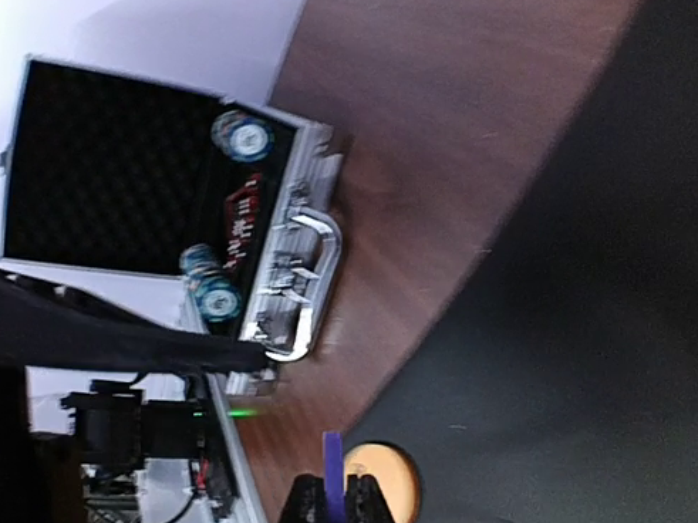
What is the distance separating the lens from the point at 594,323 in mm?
146

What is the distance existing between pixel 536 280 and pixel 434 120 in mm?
106

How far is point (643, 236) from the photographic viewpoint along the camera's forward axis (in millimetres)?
134

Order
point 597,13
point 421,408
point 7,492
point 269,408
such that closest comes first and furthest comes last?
point 7,492 < point 597,13 < point 421,408 < point 269,408

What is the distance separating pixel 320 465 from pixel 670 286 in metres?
0.230

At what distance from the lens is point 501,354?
17.8 cm

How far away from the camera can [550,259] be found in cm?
16.4

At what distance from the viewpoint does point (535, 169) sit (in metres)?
0.179

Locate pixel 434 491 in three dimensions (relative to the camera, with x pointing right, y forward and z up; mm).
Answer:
(38, 194, -101)

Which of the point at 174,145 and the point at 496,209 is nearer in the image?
the point at 496,209

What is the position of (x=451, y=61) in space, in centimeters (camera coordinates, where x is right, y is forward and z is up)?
(5.3, 22.8, 10.1)

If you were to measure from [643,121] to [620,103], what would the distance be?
0.47 inches

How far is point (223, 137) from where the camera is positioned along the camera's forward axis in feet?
1.364

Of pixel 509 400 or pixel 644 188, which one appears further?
pixel 509 400

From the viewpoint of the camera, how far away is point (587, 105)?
15.4 centimetres

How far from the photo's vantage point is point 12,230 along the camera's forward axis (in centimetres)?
38.7

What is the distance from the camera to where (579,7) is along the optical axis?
16.1 centimetres

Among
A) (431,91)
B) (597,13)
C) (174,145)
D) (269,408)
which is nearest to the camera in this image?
(597,13)

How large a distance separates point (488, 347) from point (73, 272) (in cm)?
53.0

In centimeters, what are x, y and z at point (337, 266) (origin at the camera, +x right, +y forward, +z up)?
(-0.7, 29.7, -0.3)

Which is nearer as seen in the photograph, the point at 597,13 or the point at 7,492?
the point at 7,492

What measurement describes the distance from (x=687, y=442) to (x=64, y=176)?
0.489 m

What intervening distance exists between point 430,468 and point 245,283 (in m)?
0.240
